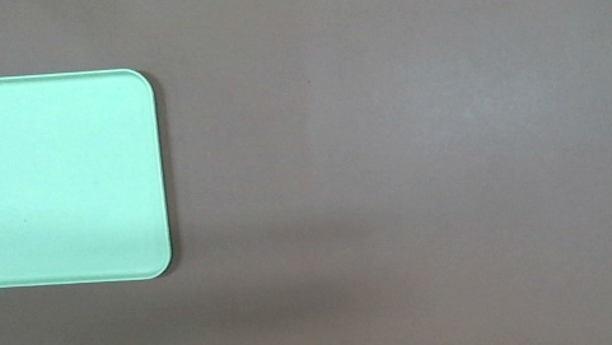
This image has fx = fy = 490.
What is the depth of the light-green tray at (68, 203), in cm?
62.8
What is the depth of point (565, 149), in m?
0.615
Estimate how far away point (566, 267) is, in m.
0.634
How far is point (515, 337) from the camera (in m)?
0.647
